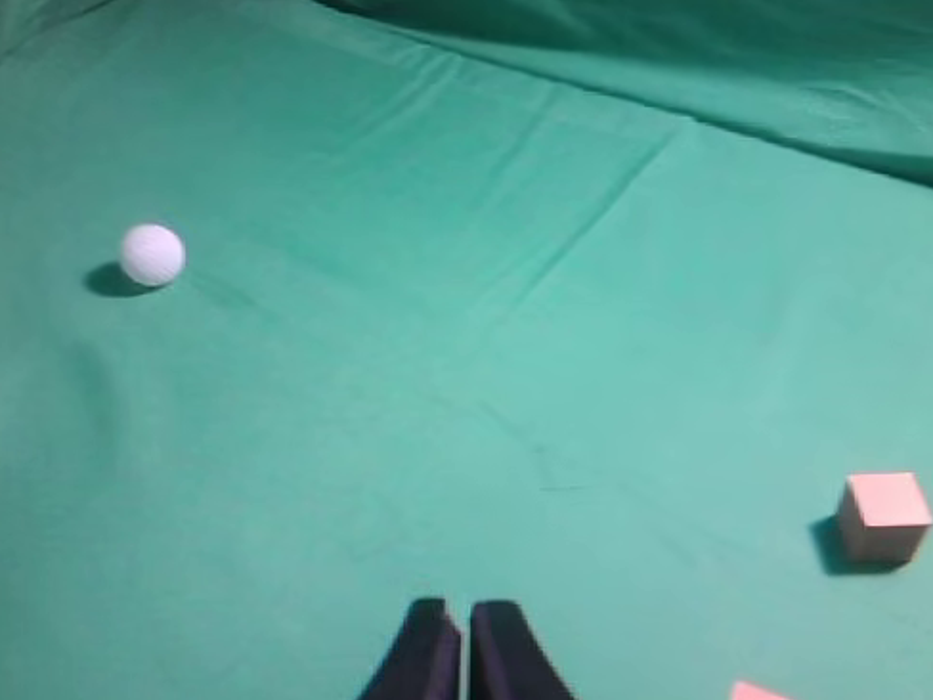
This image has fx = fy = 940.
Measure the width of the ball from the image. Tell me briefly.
Looks like 4.0 cm.
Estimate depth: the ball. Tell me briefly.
61.5 cm, roughly.
